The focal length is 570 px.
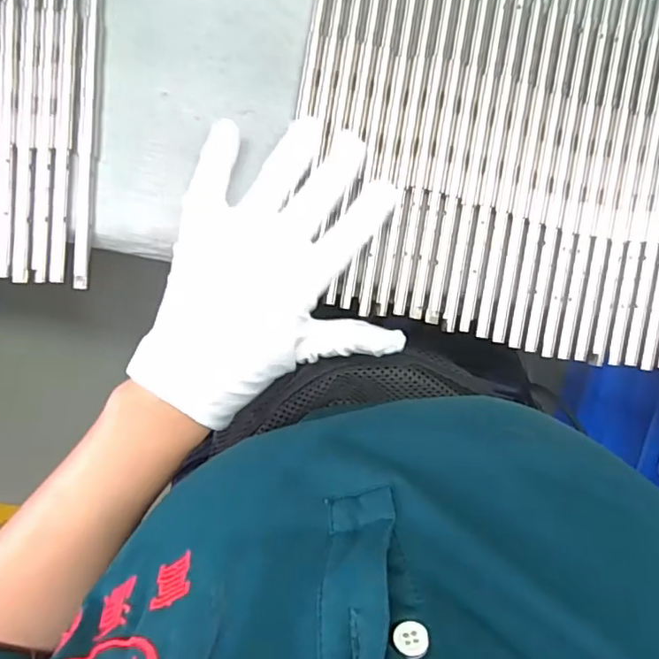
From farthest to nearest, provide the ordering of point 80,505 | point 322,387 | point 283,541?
point 322,387
point 80,505
point 283,541

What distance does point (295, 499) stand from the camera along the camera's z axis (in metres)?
0.217

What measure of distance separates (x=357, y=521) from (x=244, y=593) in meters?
0.046

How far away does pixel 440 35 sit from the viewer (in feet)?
1.022

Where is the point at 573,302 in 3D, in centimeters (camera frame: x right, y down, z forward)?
(14.2, -1.6, 31.9)

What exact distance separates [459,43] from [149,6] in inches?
6.77

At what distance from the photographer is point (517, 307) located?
0.320 metres

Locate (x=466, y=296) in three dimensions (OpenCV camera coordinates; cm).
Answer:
(8.0, -1.9, 32.1)

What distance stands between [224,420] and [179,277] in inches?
3.12

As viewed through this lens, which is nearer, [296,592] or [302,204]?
[296,592]

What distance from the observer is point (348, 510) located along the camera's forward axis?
21.2cm

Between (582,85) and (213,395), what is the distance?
0.266 metres

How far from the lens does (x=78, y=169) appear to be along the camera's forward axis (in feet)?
1.044

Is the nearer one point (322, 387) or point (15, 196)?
point (15, 196)

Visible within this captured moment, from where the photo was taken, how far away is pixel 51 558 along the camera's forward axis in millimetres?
291

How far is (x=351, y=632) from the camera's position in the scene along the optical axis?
17.2cm

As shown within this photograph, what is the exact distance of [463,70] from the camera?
0.312 meters

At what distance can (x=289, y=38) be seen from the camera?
318 millimetres

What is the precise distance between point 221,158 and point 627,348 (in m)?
0.252

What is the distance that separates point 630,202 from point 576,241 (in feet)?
0.125

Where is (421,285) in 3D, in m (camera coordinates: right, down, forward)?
(0.053, -0.026, 0.320)

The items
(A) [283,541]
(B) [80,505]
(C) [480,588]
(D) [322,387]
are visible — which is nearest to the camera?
(C) [480,588]
